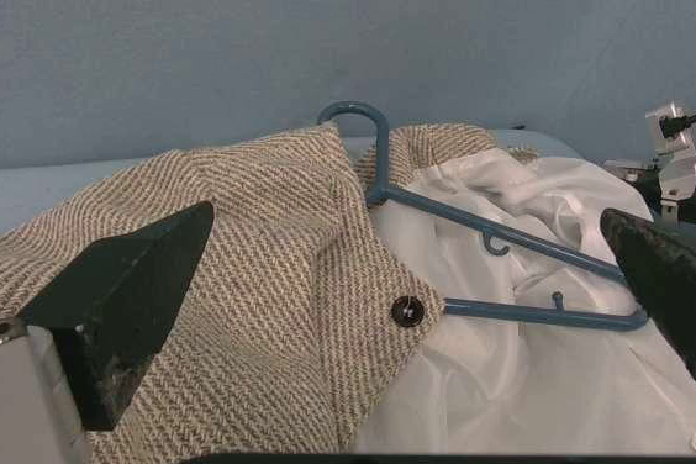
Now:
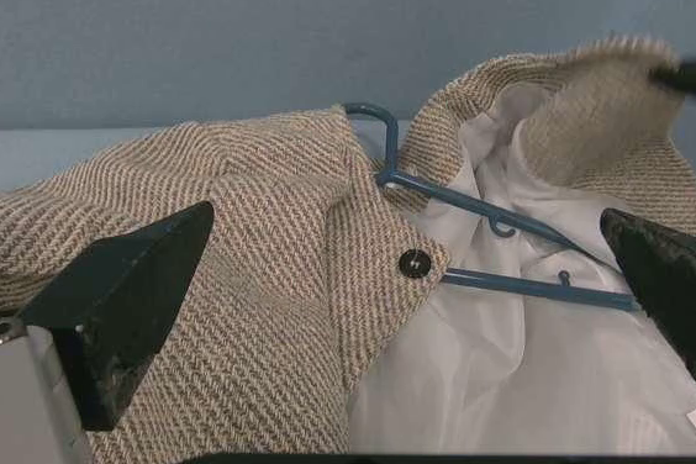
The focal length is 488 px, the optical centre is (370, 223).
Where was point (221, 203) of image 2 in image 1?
[207, 254]
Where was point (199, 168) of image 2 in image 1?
hidden
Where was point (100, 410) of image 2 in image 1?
on the gripper
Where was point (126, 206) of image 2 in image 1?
hidden
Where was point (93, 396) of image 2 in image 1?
on the gripper
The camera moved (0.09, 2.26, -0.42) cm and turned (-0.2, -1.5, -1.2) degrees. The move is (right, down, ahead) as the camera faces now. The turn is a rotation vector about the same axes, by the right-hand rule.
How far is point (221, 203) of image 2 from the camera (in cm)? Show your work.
Same point in image 1: (207, 254)
Lens distortion: small
With the camera's turn undone = (207, 254) rotated by (0.2, 1.5, 1.2) degrees = (221, 249)
Disparity in y = 249 − 203 = 46 px
Pixels from centre = 249 − 223 = 26 px
Depth = (focal length × move down − pixels from centre × move ahead) / disparity = (488 × 2.26 − 26 × (-0.42)) / 46 = (1102.88 − (-10.92)) / 46 = 1113.8 / 46 = 24.2 cm
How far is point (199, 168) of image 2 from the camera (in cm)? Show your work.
Same point in image 1: hidden, so can't triangulate
Depth ≈ 27.9 cm
